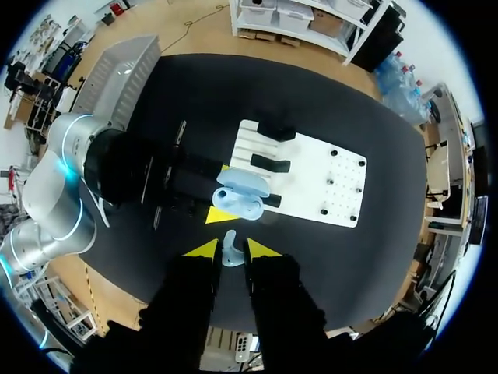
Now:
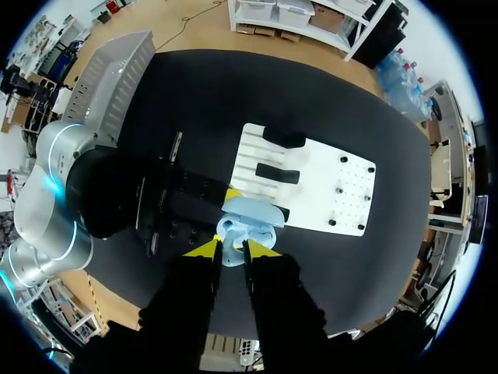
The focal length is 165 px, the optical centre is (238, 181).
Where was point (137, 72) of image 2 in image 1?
[144, 73]
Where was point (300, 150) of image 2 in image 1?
[292, 143]
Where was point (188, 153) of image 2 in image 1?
[190, 145]
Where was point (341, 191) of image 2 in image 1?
[332, 182]
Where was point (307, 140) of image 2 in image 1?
[297, 134]
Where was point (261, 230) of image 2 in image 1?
[251, 198]
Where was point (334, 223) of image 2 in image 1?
[325, 212]
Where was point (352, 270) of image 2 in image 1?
[347, 262]
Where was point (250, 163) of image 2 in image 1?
[246, 155]
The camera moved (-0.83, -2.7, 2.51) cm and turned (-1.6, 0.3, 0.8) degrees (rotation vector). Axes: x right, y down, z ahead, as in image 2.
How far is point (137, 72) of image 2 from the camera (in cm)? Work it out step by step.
In image 1: (144, 73)
Lens distortion: too large to triangulate
Estimated depth ≈ 26.6 cm
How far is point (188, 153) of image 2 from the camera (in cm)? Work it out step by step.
In image 1: (190, 145)
Lens distortion: small
With the camera's turn undone = (190, 145) rotated by (1.6, -0.3, -0.8) degrees = (188, 141)
Disparity in y = 141 - 153 = -12 px
Pixels from centre = 141 - 181 = -40 px
Depth = (focal length × move down - pixels from centre × move ahead) / disparity = (165 × (-2.7) - (-40) × 2.51) / (-12) = (-445.5 - (-100.4)) / (-12) = -345.1 / (-12) = 28.8 cm
